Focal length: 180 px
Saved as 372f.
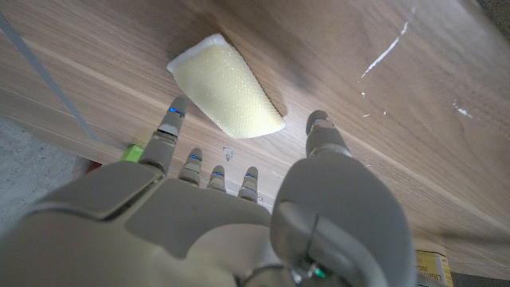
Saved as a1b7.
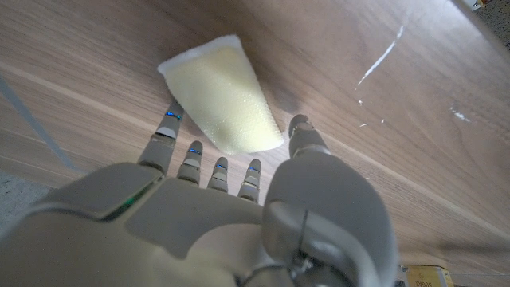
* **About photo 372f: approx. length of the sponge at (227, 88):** 99 millimeters
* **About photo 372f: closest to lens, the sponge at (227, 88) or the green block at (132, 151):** The sponge
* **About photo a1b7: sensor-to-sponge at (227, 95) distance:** 141 millimeters
